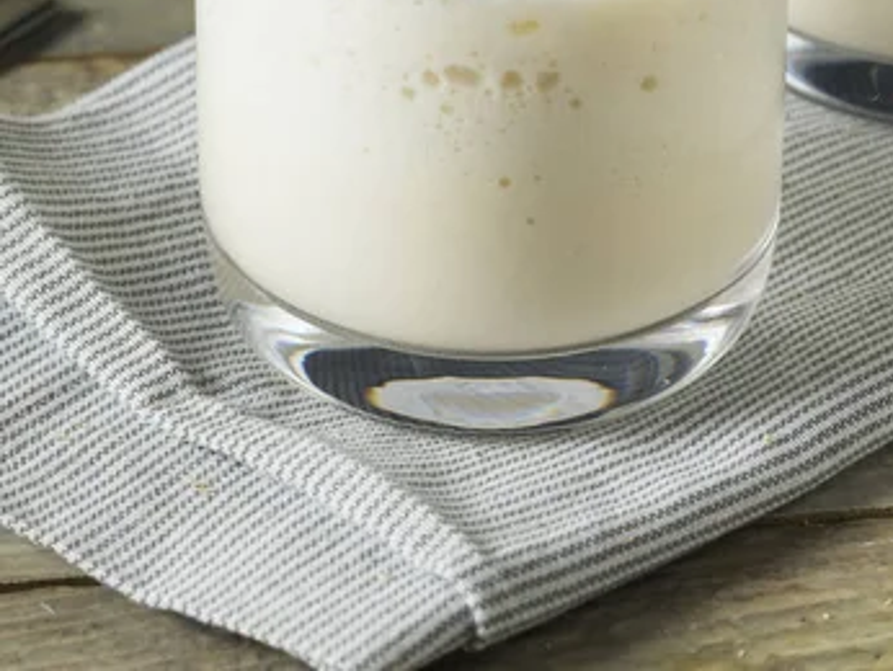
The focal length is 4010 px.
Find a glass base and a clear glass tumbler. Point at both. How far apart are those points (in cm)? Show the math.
Glass base: pixel (496, 375), depth ≈ 57.2 cm
Clear glass tumbler: pixel (499, 107), depth ≈ 54.7 cm
Difference in the image plane ≈ 4.0 cm
Depth difference = 57.2 − 54.7 = 2.5 cm
Straight-line distance = √(difference in the image plane² + depth difference²) = √(4.0² + 2.5²) = 4.7 cm
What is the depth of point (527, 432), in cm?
58.2
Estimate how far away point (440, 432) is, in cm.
58.2
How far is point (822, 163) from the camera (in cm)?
65.3
